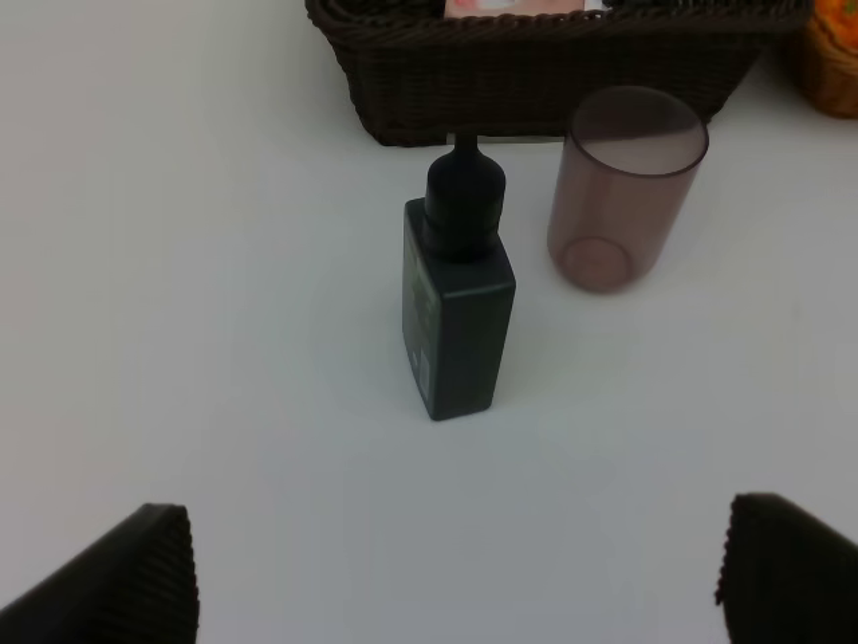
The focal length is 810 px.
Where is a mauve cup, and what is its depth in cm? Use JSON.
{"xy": [636, 146], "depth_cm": 41.5}
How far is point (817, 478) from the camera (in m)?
0.405
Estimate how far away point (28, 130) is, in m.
0.524
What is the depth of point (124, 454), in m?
0.393
